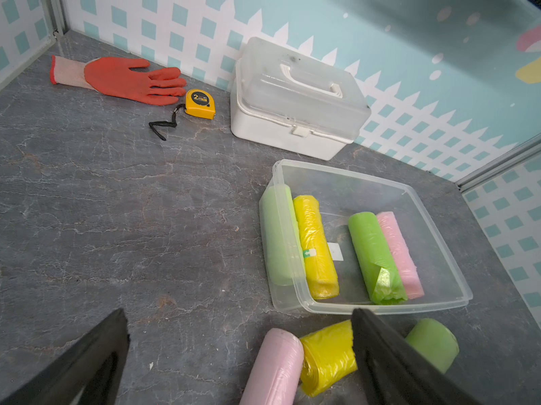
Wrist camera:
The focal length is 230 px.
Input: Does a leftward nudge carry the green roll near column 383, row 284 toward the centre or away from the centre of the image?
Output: toward the centre
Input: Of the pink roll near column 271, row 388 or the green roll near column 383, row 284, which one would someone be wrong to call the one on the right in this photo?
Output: the pink roll
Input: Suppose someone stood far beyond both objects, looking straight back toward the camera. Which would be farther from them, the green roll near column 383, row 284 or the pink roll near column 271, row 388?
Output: the pink roll
